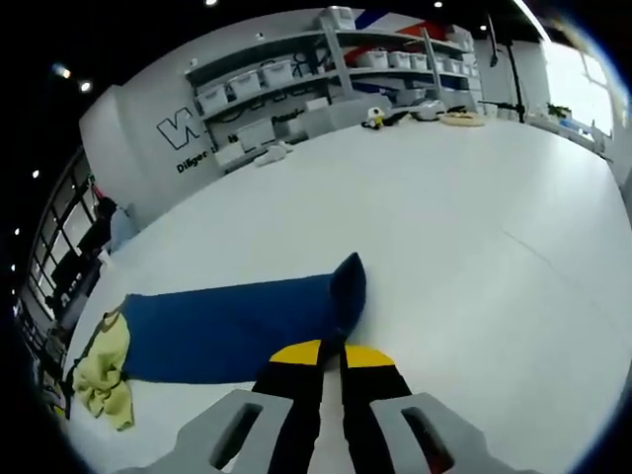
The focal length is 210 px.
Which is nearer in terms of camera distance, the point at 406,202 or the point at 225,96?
the point at 406,202

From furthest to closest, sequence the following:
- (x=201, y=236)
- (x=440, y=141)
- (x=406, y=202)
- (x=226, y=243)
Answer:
(x=440, y=141), (x=201, y=236), (x=226, y=243), (x=406, y=202)

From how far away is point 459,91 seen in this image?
2.07 meters

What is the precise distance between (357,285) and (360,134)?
2.405ft

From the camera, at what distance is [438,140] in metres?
0.46

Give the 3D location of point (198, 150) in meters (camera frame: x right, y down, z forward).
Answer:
(-1.549, -1.166, 1.979)

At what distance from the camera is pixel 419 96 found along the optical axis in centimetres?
210.2

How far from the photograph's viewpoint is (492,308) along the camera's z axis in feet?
0.39

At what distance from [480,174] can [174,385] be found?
0.51 meters

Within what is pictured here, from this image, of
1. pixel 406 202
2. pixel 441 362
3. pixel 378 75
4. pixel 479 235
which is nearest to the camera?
pixel 441 362

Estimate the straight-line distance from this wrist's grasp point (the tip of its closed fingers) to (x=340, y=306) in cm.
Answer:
2.3

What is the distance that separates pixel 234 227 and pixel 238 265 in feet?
0.41

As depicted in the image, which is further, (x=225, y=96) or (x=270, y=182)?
(x=225, y=96)

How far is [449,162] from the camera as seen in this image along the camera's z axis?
33.5 centimetres

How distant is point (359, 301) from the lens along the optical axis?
0.511 feet

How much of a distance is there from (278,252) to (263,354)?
0.446 feet

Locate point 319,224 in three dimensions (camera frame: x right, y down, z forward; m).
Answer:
(-0.011, -0.030, 0.277)

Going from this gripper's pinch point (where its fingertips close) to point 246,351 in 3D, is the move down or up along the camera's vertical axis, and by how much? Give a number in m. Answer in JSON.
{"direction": "down", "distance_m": 0.028}

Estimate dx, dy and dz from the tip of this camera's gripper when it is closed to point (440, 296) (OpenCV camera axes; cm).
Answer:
(7.8, -1.6, 1.8)

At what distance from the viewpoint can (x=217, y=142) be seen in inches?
79.65

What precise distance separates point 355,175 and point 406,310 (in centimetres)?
30.2

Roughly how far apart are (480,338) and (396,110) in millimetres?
917

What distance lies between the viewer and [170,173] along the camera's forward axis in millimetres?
1916

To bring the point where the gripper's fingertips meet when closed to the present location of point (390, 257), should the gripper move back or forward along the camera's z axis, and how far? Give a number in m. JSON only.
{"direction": "forward", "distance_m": 0.068}

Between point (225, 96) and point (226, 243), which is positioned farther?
point (225, 96)

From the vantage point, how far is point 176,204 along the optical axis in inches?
82.87

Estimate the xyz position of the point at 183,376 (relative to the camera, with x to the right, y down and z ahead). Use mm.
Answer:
(-139, 124, 137)
